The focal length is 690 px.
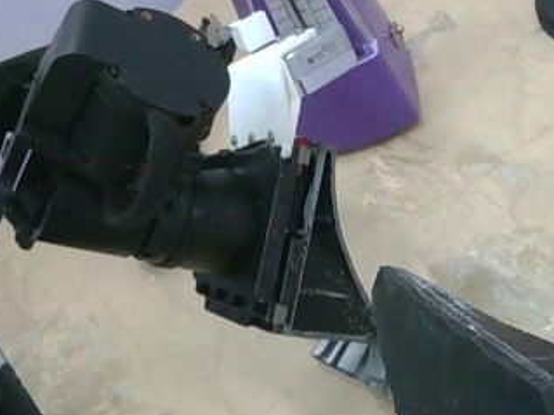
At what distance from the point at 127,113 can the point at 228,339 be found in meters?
0.276

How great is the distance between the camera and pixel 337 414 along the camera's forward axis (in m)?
0.424

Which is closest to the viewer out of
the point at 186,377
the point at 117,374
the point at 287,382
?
the point at 287,382

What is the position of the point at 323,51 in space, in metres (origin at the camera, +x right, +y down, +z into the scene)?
(0.023, -0.081, 0.361)

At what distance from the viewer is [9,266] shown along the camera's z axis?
671 millimetres

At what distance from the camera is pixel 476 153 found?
1.607 ft

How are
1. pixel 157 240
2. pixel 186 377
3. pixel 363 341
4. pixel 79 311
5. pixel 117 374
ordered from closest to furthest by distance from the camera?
pixel 157 240 → pixel 363 341 → pixel 186 377 → pixel 117 374 → pixel 79 311

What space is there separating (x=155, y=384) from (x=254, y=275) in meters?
0.206

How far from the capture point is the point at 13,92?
28.4 centimetres

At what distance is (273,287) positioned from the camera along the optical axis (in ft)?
1.110

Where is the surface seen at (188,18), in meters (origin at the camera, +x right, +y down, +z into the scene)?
(-0.104, -0.220, 0.788)

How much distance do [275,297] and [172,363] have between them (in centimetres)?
19.1

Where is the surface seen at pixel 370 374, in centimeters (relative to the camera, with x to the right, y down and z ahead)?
(5.5, 10.0, 42.1)

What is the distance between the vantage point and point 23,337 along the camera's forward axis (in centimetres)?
59.8

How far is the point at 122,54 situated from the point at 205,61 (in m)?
0.037

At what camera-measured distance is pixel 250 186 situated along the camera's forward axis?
0.341 meters

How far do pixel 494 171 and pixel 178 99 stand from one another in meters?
0.286

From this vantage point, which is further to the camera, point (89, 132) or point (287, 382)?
point (287, 382)

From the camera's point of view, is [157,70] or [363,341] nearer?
[157,70]

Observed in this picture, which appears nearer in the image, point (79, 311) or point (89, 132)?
point (89, 132)

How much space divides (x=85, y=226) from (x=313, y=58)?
147 mm

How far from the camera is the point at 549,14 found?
513 mm

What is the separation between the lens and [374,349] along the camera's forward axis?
428 millimetres
